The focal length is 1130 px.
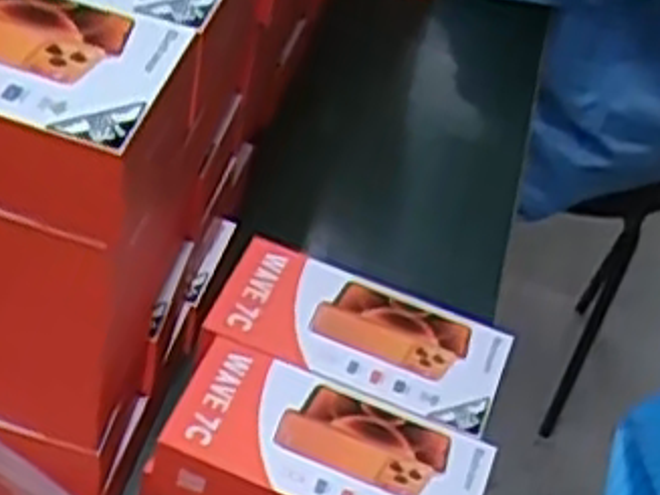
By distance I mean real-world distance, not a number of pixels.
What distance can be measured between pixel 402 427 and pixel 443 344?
0.255 feet

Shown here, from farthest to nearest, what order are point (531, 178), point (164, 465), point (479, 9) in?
point (531, 178) > point (479, 9) > point (164, 465)

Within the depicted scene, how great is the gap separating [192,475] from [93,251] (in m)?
0.20

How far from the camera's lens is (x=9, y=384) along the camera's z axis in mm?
595

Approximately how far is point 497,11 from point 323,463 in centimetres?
76.1

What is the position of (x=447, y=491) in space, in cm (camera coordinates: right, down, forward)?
(6.7, 13.9, 64.7)

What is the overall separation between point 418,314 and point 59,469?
0.840ft

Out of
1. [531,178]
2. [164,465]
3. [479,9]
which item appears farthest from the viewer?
[531,178]

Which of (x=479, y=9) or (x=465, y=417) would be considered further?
(x=479, y=9)

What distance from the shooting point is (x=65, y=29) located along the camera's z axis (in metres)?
0.51

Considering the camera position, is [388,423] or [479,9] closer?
[388,423]

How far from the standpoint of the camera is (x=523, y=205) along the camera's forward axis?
1598 millimetres

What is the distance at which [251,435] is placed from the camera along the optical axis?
654 mm

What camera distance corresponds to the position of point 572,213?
1.50 metres

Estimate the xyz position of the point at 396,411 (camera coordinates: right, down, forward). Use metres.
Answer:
(0.040, 0.099, 0.685)

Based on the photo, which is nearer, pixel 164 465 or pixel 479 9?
pixel 164 465

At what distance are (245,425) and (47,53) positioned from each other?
26.1 cm

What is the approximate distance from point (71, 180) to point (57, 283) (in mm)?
72

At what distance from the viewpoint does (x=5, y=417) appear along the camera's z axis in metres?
0.62

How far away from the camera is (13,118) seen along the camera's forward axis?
46.2cm

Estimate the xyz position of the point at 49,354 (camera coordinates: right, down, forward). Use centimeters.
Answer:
(-14.4, 5.4, 56.8)

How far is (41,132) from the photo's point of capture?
461mm

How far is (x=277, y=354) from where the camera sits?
707 mm
